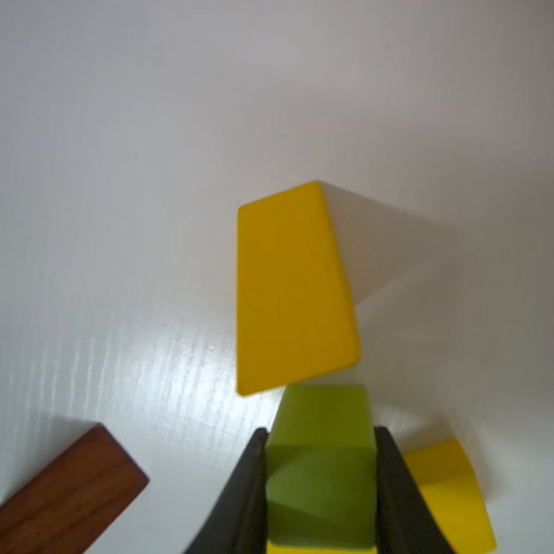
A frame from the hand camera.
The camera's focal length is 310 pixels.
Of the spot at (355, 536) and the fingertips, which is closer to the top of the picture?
The fingertips
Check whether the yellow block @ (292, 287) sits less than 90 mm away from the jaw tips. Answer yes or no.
Yes
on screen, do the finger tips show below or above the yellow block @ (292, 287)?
Below
